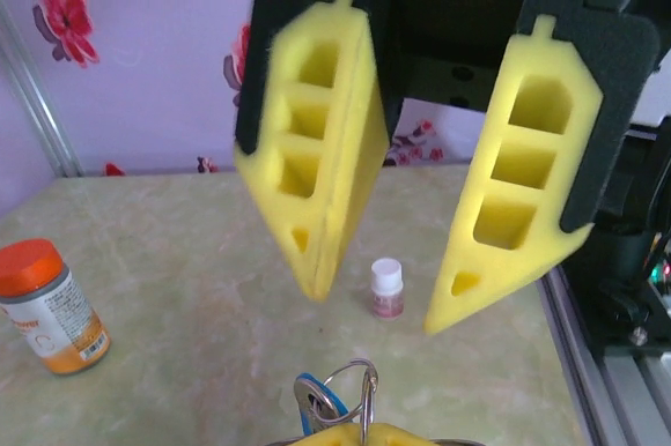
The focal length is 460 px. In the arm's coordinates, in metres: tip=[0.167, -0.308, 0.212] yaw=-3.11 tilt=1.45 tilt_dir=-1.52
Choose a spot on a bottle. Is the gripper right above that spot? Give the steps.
Bottle: at (35, 288)
Where the gripper would land: below the picture
Gap right in the picture ≈ -0.259 m
Gap up in the picture ≈ 0.201 m
Picture right, in the arm's axes = (cos(yaw), sin(yaw)) = (cos(-3.11), sin(-3.11)) = (-1.000, -0.032)
Picture up, in the arm's axes = (-sin(yaw), cos(yaw)) = (0.032, -1.000)
Move = gap right × picture right + gap up × picture up = -0.259 × (-1.000, -0.032) + 0.201 × (0.032, -1.000) = (0.265, -0.193) m
New position = tip + move = (0.167, -0.308) + (0.265, -0.193) = (0.432, -0.501) m
Length of the move = √(0.265² + (-0.193)²) = 0.328 m
Lined up (within 0.02 m)? 0.328 ≥ 0.02, so no
